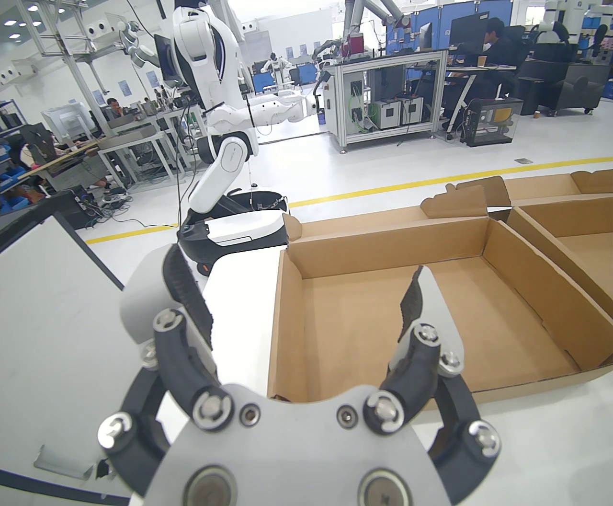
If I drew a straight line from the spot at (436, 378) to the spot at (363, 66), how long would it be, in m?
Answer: 3.25
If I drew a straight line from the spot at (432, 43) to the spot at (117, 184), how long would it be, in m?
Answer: 4.80
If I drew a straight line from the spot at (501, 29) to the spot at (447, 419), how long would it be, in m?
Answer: 3.99
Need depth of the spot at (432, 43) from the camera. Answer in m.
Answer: 2.62
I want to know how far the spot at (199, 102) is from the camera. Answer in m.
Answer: 0.95
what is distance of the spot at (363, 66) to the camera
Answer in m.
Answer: 2.43
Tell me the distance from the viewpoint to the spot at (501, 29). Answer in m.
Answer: 2.17
